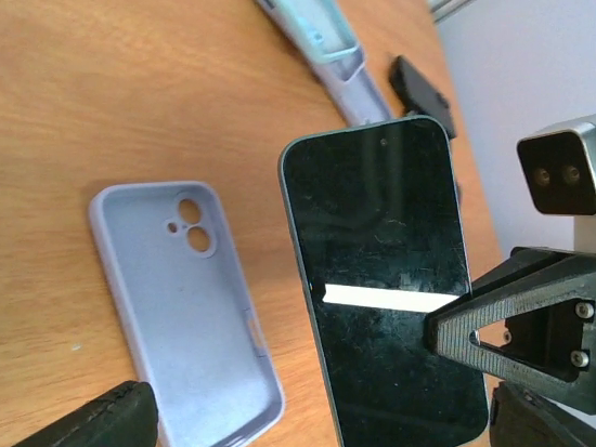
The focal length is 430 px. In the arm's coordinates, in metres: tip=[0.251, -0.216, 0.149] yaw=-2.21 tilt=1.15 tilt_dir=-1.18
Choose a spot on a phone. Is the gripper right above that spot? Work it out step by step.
Phone: pixel (368, 189)
Spot straight below the gripper: (74, 425)
Error right in the image ~ 0.041 m
Error up in the image ~ 0.085 m
Image right, in the arm's axes = (cos(yaw), sin(yaw)) = (cos(-2.21), sin(-2.21)) = (-0.597, -0.803)
Image up, in the arm's axes = (-sin(yaw), cos(yaw)) = (0.803, -0.597)
Move = error right * image right + error up * image up = 0.041 * (-0.597, -0.803) + 0.085 * (0.803, -0.597) = (0.044, -0.084) m
Goal = tip + move = (0.251, -0.216) + (0.044, -0.084) = (0.295, -0.300) m
Distance to move = sqrt(0.044**2 + (-0.084)**2) = 0.095 m
Lined up (within 0.02 m)? 0.095 >= 0.02, so no
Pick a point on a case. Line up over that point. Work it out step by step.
Case: pixel (185, 309)
Spot straight below the gripper: (74, 425)
Error right in the image ~ 0.042 m
Error up in the image ~ 0.062 m
Image right, in the arm's axes = (cos(yaw), sin(yaw)) = (cos(-2.21), sin(-2.21)) = (-0.597, -0.803)
Image up, in the arm's axes = (-sin(yaw), cos(yaw)) = (0.803, -0.597)
Move = error right * image right + error up * image up = 0.042 * (-0.597, -0.803) + 0.062 * (0.803, -0.597) = (0.025, -0.071) m
Goal = tip + move = (0.251, -0.216) + (0.025, -0.071) = (0.276, -0.287) m
Distance to move = sqrt(0.025**2 + (-0.071)**2) = 0.075 m
Lined up before moving (within 0.02 m)? 0.075 >= 0.02, so no
